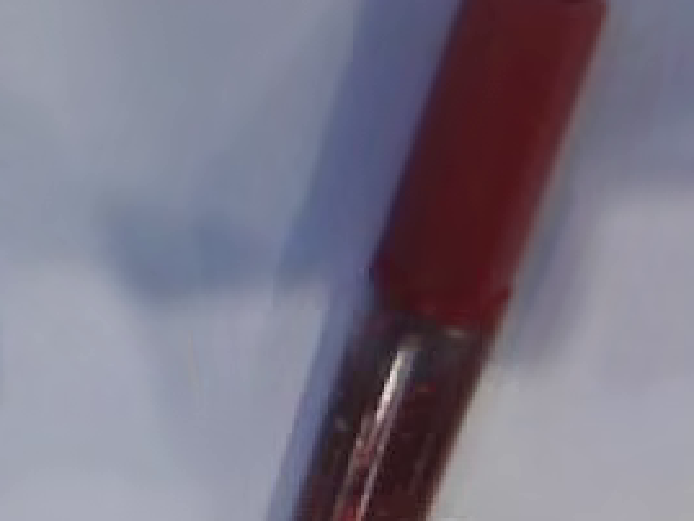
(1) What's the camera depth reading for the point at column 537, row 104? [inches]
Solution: About 4.6 inches.
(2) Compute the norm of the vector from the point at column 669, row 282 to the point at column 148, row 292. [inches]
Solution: About 2.2 inches.
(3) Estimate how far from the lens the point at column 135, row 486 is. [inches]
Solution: It's roughly 6.0 inches from the lens.
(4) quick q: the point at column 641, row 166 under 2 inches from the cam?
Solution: No.
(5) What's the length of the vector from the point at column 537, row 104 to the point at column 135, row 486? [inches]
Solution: That's roughly 2.7 inches.
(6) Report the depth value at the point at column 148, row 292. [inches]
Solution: That's 5.5 inches.
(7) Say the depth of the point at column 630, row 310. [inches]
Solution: Estimated at 5.4 inches.
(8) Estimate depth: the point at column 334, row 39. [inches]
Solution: Roughly 4.9 inches from the viewpoint.
